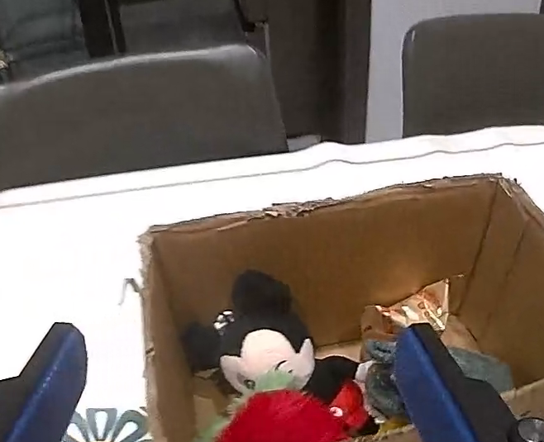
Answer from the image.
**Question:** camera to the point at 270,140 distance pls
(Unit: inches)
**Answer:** 23.1

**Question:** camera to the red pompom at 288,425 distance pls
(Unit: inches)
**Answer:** 10.3

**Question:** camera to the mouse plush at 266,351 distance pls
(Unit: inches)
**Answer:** 11.6

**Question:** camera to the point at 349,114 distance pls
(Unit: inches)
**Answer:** 60.2

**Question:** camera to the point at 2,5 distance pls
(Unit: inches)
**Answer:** 48.0

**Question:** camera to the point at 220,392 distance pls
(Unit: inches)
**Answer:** 13.8

